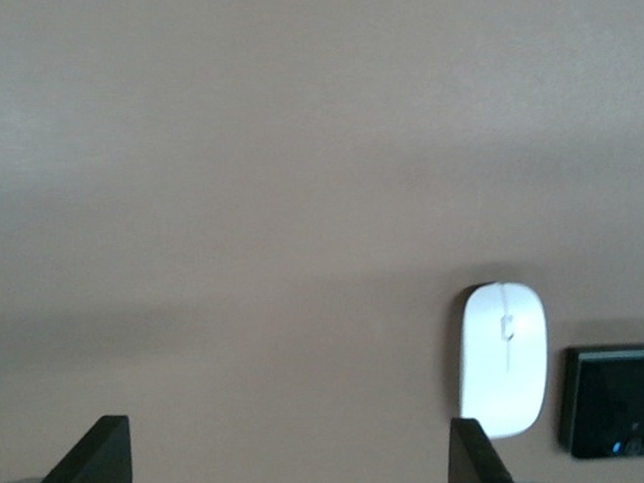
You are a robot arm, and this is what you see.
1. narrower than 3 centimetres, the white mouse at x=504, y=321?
no
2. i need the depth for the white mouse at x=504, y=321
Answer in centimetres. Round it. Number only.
36
